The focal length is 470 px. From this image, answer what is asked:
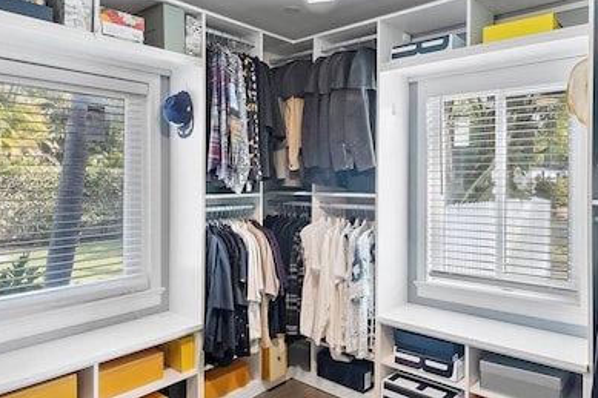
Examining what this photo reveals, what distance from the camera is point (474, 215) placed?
280cm

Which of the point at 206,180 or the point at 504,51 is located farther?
the point at 206,180

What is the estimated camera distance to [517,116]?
2.58m

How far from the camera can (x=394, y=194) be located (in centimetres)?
294

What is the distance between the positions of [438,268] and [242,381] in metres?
1.48

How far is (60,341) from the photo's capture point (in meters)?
2.68

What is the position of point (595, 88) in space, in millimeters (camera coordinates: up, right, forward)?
(504, 1353, 1976)

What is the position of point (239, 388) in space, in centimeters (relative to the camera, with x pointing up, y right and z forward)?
(-122, -37, 313)

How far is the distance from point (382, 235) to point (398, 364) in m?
0.77

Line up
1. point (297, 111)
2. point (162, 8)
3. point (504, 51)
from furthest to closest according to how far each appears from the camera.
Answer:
point (297, 111), point (162, 8), point (504, 51)

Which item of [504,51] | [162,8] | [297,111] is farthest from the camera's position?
[297,111]

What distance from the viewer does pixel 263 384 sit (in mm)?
3264

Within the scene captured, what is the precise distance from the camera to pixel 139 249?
10.1 ft

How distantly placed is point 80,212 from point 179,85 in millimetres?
941

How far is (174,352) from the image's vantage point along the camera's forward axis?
9.41 ft

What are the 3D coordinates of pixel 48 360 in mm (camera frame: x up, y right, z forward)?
(-762, -1170, 2408)

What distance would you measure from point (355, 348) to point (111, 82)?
2169 mm

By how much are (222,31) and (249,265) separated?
1.54 meters

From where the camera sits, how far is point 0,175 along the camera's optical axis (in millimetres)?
2563

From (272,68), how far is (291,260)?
4.64 ft

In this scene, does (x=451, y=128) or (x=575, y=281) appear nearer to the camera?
(x=575, y=281)

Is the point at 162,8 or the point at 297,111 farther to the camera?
the point at 297,111

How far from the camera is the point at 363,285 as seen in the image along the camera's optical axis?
2885mm
